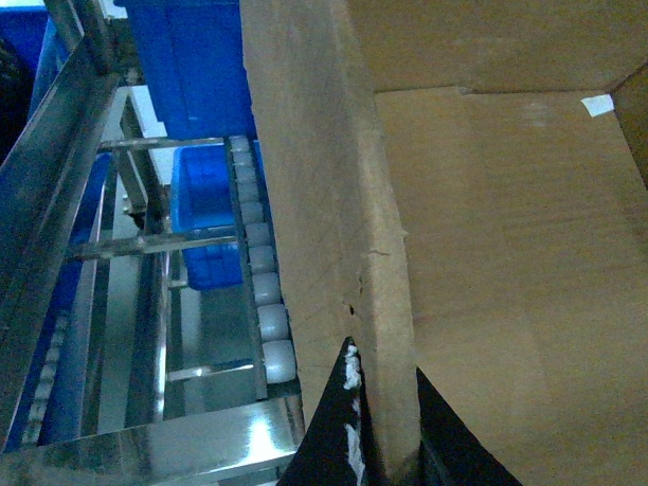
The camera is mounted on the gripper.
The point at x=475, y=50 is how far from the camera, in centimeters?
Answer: 28.9 cm.
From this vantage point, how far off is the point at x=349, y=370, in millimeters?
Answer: 76 mm.
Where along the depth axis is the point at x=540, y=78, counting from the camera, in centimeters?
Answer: 32.7 cm.
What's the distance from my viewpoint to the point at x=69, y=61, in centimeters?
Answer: 63.4 cm.
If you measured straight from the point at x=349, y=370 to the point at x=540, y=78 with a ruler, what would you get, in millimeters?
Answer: 335 mm.
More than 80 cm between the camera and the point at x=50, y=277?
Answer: No.
